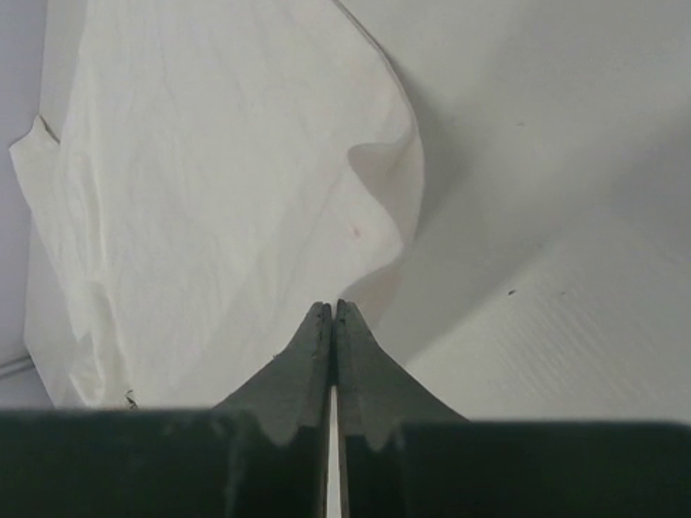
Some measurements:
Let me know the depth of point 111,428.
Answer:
1.3 inches.
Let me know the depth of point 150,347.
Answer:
22.2 inches.
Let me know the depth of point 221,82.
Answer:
14.3 inches.
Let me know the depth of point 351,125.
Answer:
11.4 inches.
